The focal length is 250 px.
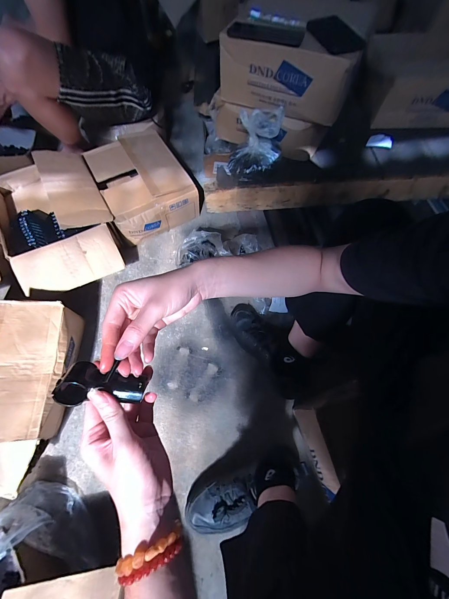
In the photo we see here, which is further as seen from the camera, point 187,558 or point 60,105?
point 60,105

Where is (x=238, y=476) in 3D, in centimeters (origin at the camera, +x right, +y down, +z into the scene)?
(2.9, 36.5, 52.0)

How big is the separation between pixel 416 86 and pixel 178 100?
0.935 meters

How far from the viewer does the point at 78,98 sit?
0.703 metres

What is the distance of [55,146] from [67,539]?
4.402ft

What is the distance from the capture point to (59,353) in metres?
0.597

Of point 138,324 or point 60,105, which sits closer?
point 138,324

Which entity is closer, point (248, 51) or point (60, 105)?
point (248, 51)

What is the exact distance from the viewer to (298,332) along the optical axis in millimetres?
549

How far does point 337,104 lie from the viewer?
2.119 feet

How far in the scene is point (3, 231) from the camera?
0.761 m

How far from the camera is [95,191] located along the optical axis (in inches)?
30.94

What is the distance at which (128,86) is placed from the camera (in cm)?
83.4

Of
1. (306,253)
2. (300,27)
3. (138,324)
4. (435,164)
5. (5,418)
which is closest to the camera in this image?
(138,324)

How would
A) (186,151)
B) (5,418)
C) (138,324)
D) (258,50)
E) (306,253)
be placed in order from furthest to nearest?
(186,151)
(258,50)
(5,418)
(306,253)
(138,324)

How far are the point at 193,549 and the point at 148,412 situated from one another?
1.561 ft

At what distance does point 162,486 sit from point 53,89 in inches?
35.52

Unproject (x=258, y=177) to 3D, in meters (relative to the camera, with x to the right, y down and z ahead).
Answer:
(0.100, -0.354, 0.738)

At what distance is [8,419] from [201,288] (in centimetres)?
52.5

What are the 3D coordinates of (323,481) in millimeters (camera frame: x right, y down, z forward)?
(205, 378, 526)

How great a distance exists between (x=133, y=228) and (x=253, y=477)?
28.40 inches

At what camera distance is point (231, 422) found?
64.4 centimetres

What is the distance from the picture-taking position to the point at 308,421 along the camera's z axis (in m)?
0.567
